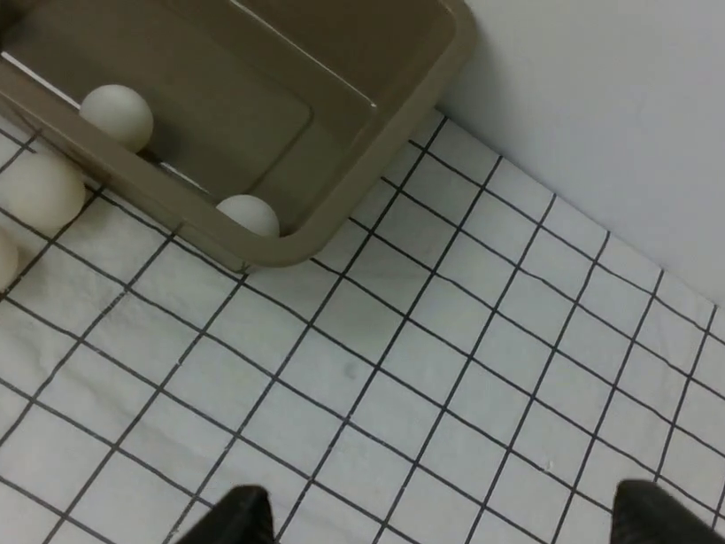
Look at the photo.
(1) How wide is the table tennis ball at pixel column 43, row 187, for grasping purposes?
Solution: Around 1.8 inches across.
